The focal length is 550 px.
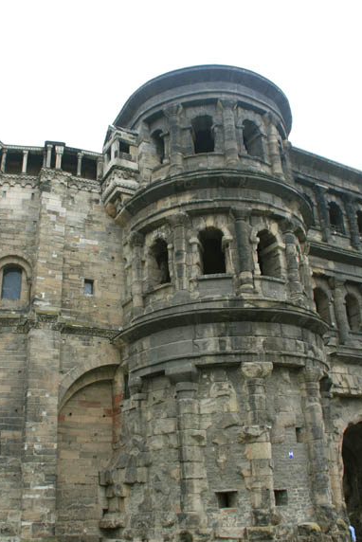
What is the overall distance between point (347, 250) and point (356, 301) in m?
2.12

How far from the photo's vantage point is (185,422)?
48.4ft

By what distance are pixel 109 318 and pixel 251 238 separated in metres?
5.72

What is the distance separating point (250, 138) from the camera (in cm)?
1976

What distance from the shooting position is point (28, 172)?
20619 millimetres

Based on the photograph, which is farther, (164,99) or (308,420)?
(164,99)

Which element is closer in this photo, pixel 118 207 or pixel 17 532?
pixel 17 532

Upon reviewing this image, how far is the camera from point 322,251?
853 inches

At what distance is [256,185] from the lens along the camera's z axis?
1763 cm

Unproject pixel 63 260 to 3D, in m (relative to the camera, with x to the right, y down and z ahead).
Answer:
(-4.09, -0.38, 18.94)

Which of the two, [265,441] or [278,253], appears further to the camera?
[278,253]

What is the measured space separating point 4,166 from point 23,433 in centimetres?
958

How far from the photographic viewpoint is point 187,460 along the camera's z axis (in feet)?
47.2

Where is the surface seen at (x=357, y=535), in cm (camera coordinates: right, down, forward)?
(676, 1014, 2105)

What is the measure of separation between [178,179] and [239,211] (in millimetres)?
2172

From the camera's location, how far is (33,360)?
16.8m

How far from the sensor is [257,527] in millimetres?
13614

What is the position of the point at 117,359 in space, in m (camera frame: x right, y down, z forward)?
(-2.12, 2.98, 18.38)

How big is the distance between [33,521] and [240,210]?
35.4 ft

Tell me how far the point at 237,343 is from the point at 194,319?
1.38 metres

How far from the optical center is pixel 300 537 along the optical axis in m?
14.1
